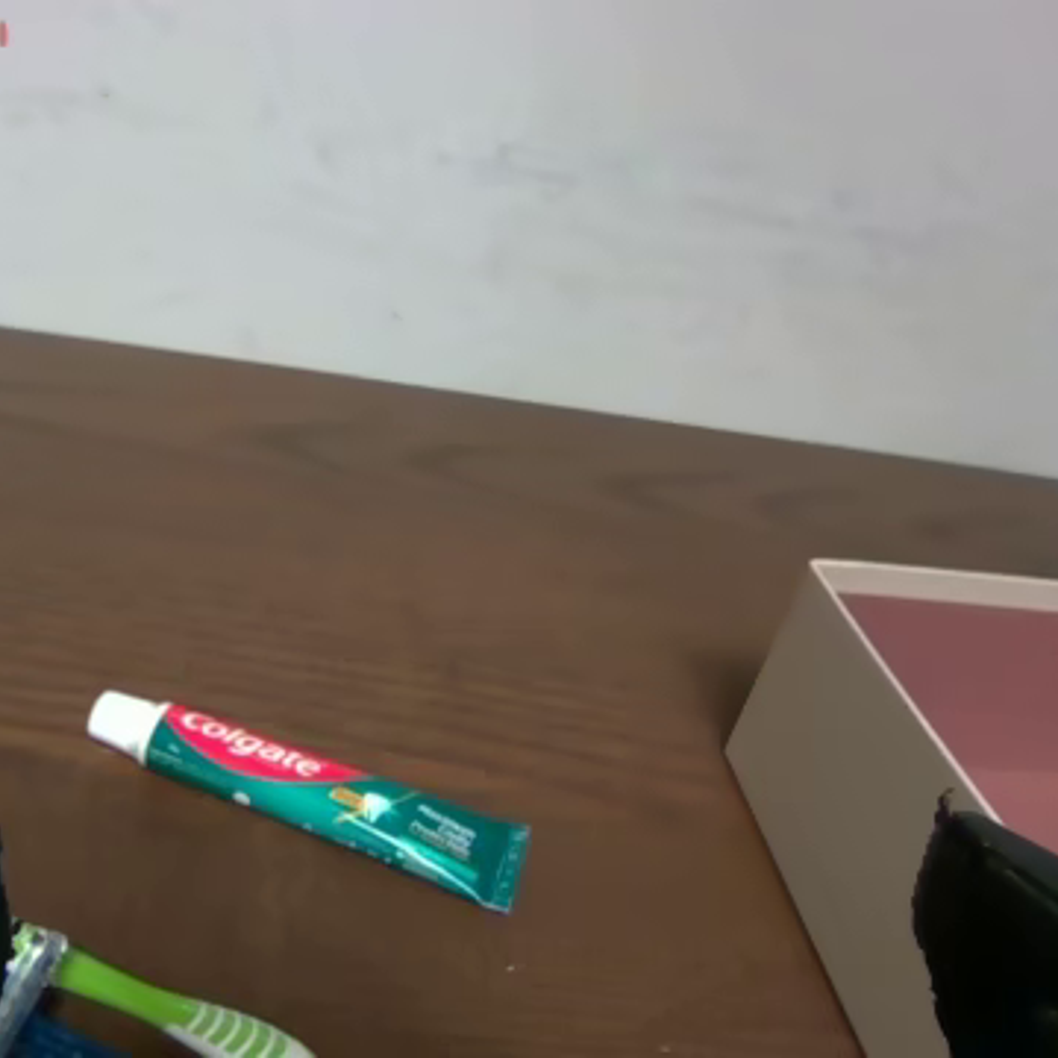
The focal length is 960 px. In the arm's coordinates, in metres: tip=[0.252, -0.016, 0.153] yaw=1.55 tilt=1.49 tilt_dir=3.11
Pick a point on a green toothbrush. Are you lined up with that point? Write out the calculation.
Green toothbrush: at (163, 1009)
Spot straight below the gripper: below the picture
Offset right in the picture: about -0.040 m
Offset up in the picture: about 0.078 m
Picture right, in the arm's axes = (cos(yaw), sin(yaw)) = (cos(1.55), sin(1.55)) = (0.021, 1.000)
Picture up, in the arm's axes = (-sin(yaw), cos(yaw)) = (-1.000, 0.021)
Move = offset right * picture right + offset up * picture up = -0.040 * (0.021, 1.000) + 0.078 * (-1.000, 0.021) = (-0.079, -0.038) m
New position = tip + move = (0.252, -0.016) + (-0.079, -0.038) = (0.173, -0.054) m
Length of the move = sqrt((-0.079)^2 + (-0.038)^2) = 0.088 m
Lined up (within 0.02 m)? 0.088 >= 0.02, so no
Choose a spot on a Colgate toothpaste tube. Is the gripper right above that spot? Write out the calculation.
Colgate toothpaste tube: at (307, 797)
Spot straight below the gripper: below the picture
Offset right in the picture: about -0.013 m
Offset up in the picture: about 0.149 m
Picture right, in the arm's axes = (cos(yaw), sin(yaw)) = (cos(1.55), sin(1.55)) = (0.021, 1.000)
Picture up, in the arm's axes = (-sin(yaw), cos(yaw)) = (-1.000, 0.021)
Move = offset right * picture right + offset up * picture up = -0.013 * (0.021, 1.000) + 0.149 * (-1.000, 0.021) = (-0.149, -0.010) m
New position = tip + move = (0.252, -0.016) + (-0.149, -0.010) = (0.103, -0.026) m
Length of the move = sqrt((-0.149)^2 + (-0.010)^2) = 0.149 m
Lined up (within 0.02 m)? 0.149 >= 0.02, so no
